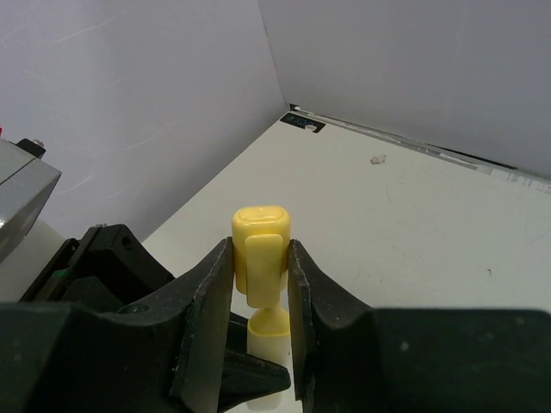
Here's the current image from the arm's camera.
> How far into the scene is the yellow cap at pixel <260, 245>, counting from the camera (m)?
It's 0.130 m away.
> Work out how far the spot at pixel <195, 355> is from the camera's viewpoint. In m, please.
Roughly 0.073 m from the viewpoint.
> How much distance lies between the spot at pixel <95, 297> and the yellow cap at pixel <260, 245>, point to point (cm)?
I get 7.0 cm.
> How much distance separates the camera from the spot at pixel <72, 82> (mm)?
The camera is 487 mm from the spot at pixel <72, 82>.
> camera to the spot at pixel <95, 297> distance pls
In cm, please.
Approximately 13.5 cm.
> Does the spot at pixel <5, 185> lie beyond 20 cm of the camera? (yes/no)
no
